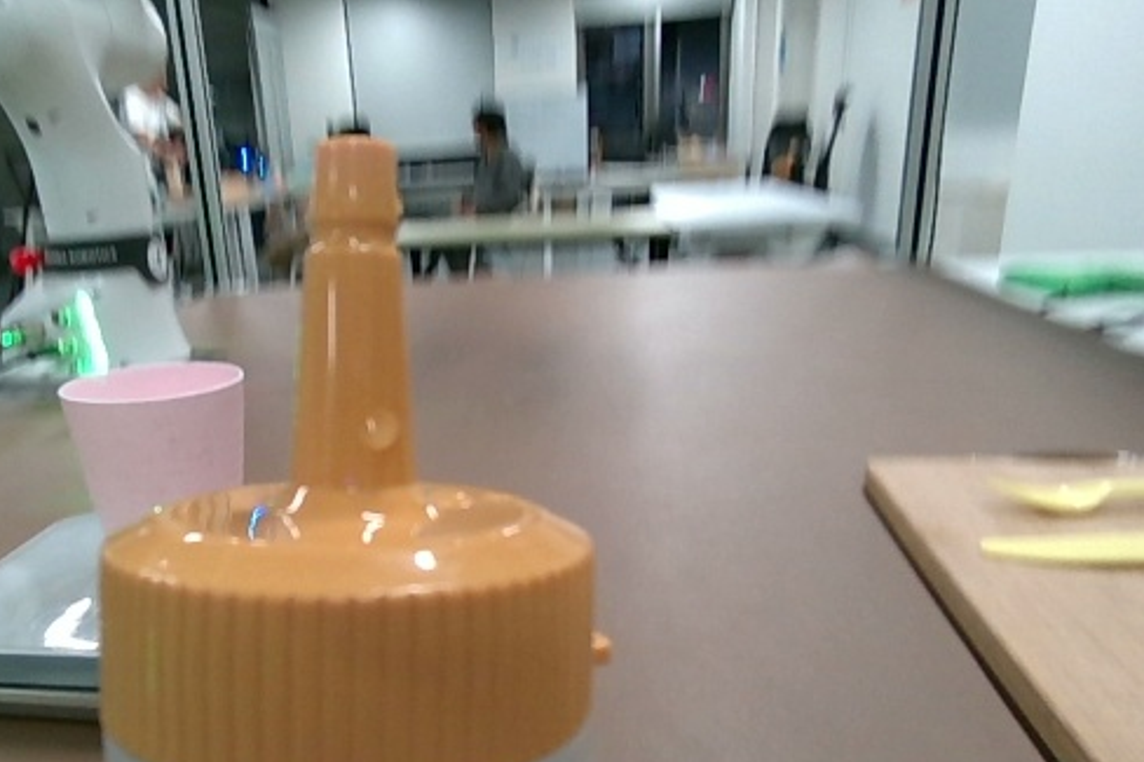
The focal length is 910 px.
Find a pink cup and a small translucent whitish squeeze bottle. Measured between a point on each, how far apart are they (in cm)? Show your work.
Pink cup: at (160, 427), depth ≈ 35.7 cm
Small translucent whitish squeeze bottle: at (348, 650), depth ≈ 7.8 cm
Offset in the image plane ≈ 11.0 cm
Depth offset = 35.7 - 7.8 = 27.9 cm
Distance = √(offset in the image plane² + depth offset²) = √(11.0² + 27.9²) = 30.0 cm
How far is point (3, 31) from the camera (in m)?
0.80
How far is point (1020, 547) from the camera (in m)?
0.42
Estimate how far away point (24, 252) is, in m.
0.96
